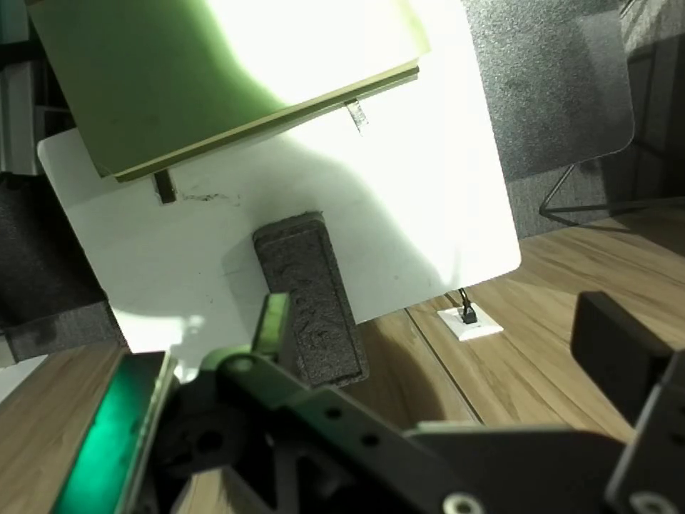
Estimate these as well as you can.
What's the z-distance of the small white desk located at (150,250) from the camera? The range from the camera to the small white desk located at (150,250) is 37.0 centimeters.
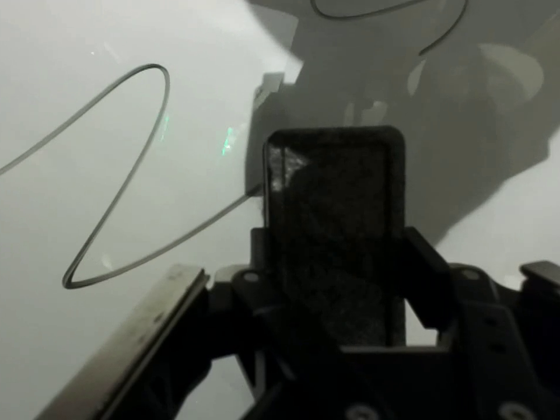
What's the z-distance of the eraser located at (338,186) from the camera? The range from the camera to the eraser located at (338,186) is 14.6 centimeters.
